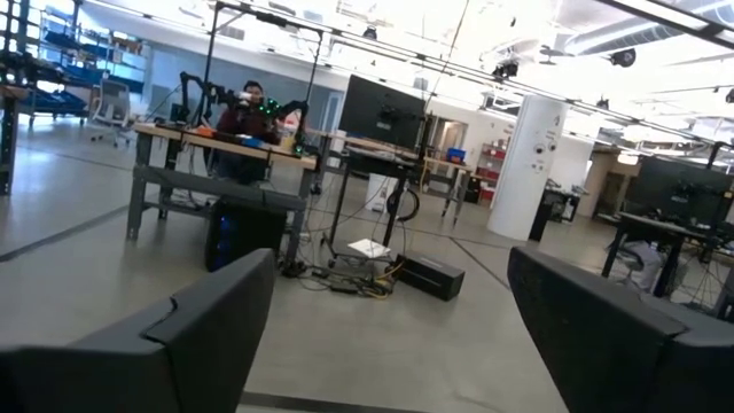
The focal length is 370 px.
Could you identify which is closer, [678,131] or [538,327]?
[538,327]

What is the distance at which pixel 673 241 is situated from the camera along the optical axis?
9.478ft

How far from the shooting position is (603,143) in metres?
4.709

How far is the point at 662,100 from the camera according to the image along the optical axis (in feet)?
14.786

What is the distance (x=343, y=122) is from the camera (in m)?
2.461

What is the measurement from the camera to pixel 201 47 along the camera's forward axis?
4.607 metres

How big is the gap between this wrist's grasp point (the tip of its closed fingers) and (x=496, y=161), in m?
5.146

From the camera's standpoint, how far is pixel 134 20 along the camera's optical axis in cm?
448.1

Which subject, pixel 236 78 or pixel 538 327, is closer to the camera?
pixel 538 327

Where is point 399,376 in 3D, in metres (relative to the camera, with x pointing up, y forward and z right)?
(-0.694, 1.493, 0.141)

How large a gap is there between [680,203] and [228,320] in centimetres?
408.7

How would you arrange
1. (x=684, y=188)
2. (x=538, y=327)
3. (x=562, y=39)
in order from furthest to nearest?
1. (x=562, y=39)
2. (x=684, y=188)
3. (x=538, y=327)

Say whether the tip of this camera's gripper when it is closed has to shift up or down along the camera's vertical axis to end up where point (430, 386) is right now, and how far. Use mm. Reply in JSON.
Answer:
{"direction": "down", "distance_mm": 707}

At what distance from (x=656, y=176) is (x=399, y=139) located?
2430 mm

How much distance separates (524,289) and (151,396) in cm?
8.6

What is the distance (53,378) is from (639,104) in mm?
5863

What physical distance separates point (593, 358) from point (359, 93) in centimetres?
251.2

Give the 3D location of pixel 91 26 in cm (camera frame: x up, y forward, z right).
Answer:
(213.6, 445.8, -330.4)

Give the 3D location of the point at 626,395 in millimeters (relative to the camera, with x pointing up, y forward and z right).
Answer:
(-35, 67, 48)

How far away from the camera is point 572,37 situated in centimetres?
391.5

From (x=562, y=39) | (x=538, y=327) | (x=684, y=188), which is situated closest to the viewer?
(x=538, y=327)

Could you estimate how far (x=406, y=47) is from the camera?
4.708 meters

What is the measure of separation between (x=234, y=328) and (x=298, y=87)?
4979mm

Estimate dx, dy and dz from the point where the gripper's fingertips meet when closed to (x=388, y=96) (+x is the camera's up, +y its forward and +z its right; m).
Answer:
(0.745, 2.429, 0.149)

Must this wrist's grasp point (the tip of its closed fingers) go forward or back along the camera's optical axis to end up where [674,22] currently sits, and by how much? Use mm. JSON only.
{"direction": "forward", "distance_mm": 2935}

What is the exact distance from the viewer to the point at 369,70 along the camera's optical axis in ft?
15.635

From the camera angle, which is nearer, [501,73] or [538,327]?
[538,327]
